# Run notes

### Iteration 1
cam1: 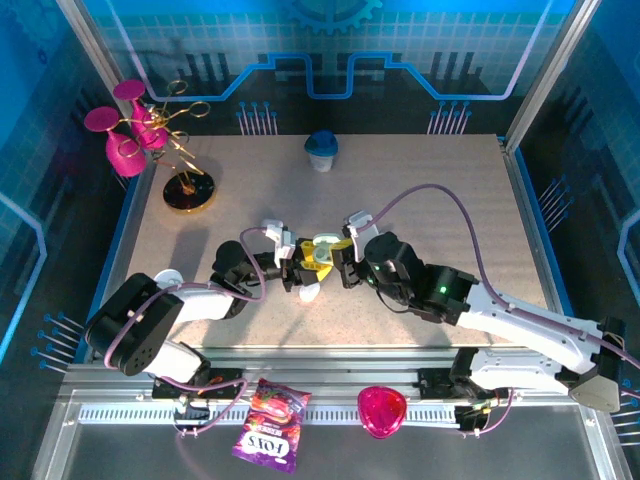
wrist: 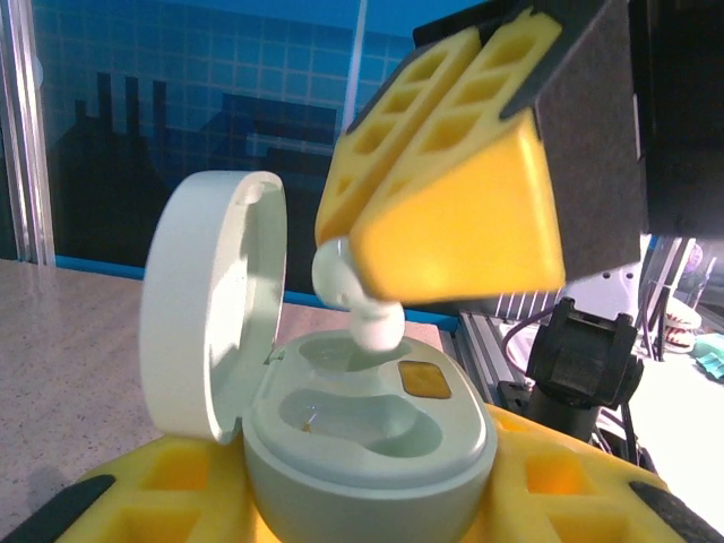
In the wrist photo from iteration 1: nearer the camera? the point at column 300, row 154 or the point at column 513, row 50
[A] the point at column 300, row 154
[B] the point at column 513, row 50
[B] the point at column 513, row 50
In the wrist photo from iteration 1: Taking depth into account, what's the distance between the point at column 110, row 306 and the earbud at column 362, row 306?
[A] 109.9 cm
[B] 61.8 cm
[B] 61.8 cm

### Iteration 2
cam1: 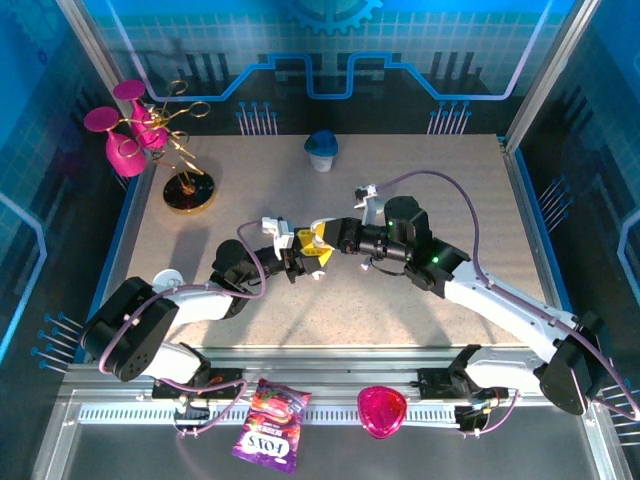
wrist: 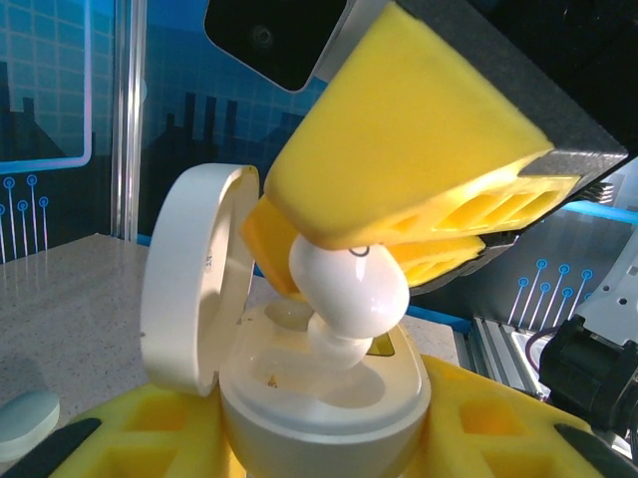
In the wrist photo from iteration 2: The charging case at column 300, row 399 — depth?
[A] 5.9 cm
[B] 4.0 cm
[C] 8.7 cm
[A] 5.9 cm
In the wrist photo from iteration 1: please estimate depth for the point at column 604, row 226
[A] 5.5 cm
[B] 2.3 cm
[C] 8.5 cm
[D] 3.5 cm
[C] 8.5 cm
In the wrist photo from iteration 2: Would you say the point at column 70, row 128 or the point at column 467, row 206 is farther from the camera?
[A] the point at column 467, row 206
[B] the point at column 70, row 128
[B] the point at column 70, row 128
